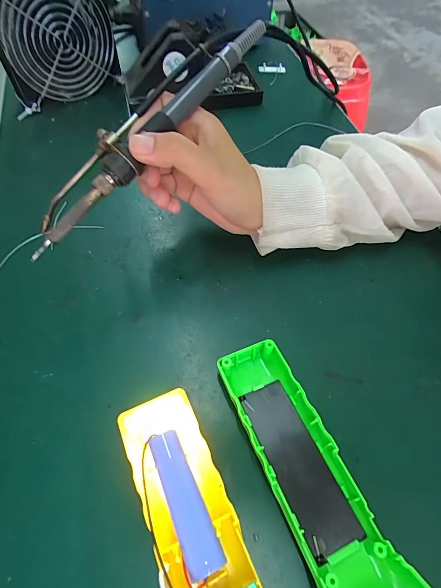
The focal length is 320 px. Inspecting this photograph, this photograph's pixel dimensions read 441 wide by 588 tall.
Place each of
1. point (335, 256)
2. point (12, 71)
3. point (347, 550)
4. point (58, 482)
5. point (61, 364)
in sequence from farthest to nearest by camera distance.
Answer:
point (12, 71)
point (335, 256)
point (61, 364)
point (58, 482)
point (347, 550)

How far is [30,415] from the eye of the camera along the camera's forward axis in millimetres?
205

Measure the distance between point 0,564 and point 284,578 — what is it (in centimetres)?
14.7

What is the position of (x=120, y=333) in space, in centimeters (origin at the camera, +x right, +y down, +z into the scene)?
(-7.3, 2.9, 23.7)

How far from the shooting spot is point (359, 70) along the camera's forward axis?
0.937 metres

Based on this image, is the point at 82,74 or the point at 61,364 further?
the point at 82,74

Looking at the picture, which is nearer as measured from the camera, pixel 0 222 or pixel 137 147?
pixel 137 147

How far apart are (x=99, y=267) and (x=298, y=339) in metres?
0.169

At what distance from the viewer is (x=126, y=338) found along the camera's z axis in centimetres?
23.6

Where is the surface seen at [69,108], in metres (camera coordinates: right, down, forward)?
(-0.176, -0.216, 0.378)

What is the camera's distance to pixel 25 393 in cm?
21.2

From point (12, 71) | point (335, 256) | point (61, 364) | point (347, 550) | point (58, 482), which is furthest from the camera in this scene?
point (12, 71)

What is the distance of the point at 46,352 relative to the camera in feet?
0.749

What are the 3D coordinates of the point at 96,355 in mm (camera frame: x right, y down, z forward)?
(-87, 43, 228)

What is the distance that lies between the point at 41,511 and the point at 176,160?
215 millimetres

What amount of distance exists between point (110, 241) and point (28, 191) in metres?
0.113

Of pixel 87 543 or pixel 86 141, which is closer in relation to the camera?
pixel 87 543

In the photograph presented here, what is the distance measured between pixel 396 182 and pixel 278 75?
0.287 meters

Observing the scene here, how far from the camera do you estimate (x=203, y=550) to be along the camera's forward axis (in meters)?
0.149

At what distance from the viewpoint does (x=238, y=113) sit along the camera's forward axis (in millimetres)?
400

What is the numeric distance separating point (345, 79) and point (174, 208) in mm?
977

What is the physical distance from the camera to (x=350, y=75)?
0.939 m

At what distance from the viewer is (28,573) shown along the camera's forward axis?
0.547 feet
